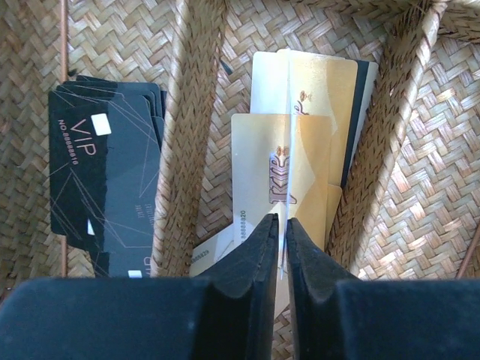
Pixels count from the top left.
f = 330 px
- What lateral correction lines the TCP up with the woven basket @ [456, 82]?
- Approximately 9.2 cm right.
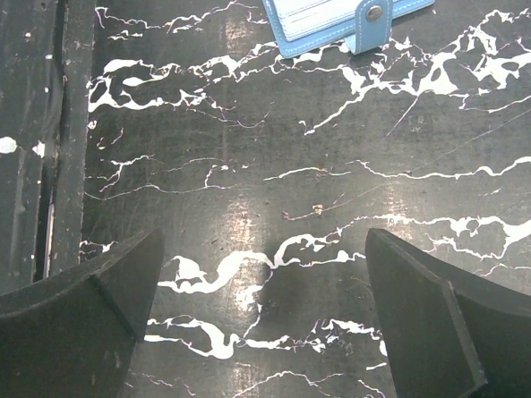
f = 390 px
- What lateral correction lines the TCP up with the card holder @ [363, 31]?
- Approximately 5.9 cm right.
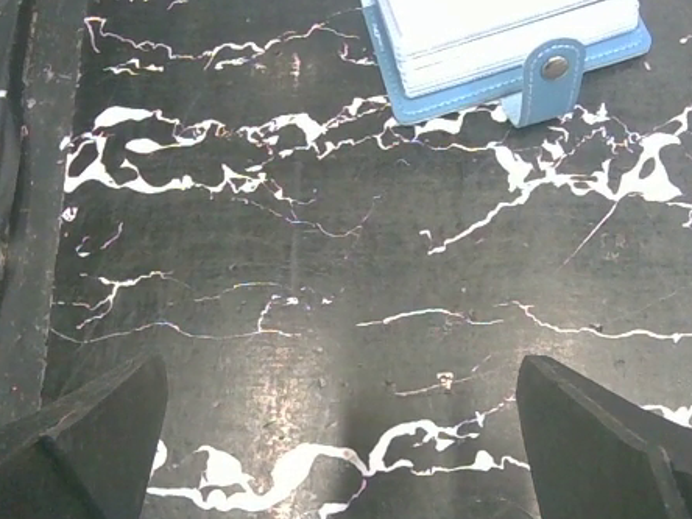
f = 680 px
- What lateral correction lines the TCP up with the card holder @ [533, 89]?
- Approximately 6.9 cm right.
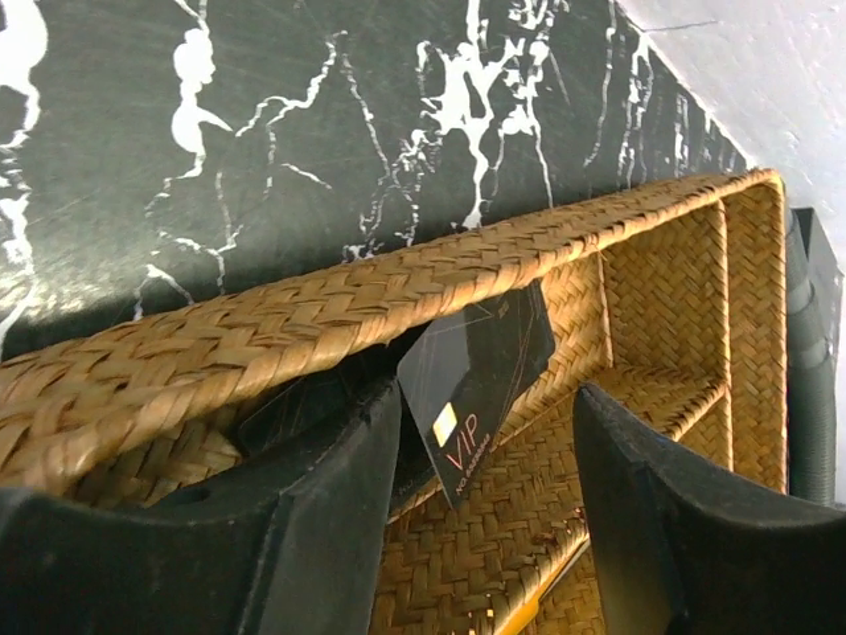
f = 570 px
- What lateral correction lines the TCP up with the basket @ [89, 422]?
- Approximately 5.4 cm left.
